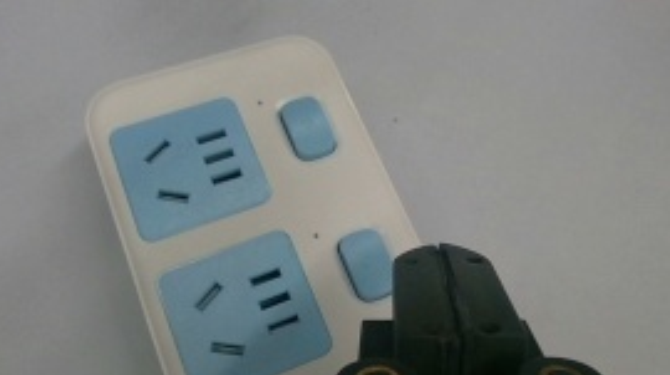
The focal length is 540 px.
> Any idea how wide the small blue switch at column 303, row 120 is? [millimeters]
13
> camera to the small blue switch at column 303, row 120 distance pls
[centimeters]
15.0
